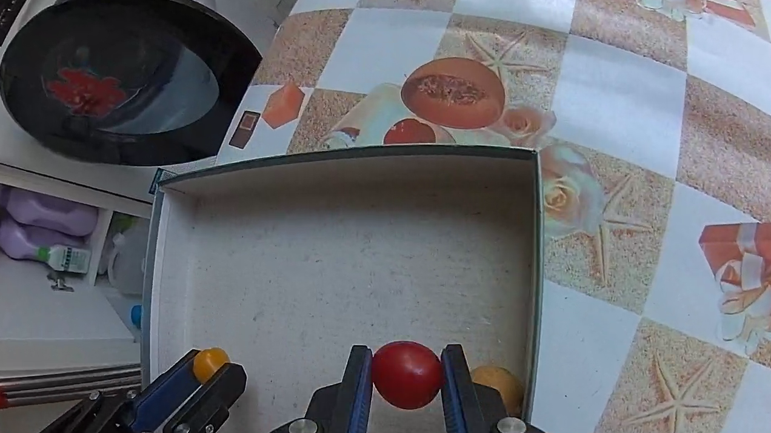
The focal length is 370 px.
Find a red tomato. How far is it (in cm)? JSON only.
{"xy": [408, 373], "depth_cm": 11.0}
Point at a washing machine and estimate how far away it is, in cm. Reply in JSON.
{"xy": [132, 56], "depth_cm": 32.9}
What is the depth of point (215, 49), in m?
0.373
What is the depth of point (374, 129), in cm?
18.3
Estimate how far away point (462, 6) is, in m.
0.174
